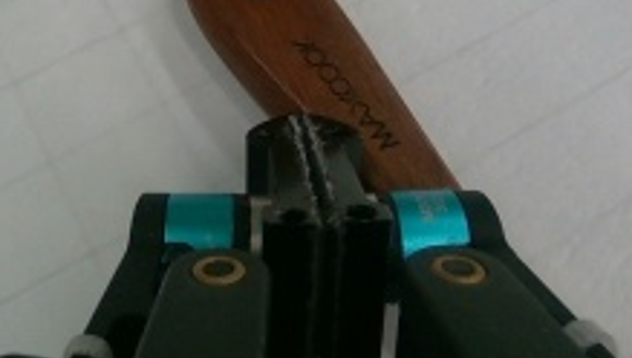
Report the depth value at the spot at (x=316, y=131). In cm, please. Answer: 9.0 cm
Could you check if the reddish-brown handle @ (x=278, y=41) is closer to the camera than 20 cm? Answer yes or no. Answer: yes
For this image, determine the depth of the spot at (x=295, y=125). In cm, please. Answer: 9.1 cm
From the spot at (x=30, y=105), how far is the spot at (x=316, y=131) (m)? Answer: 0.061 m
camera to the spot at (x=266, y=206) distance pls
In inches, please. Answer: 3.1 in
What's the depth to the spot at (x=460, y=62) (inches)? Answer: 4.9 in
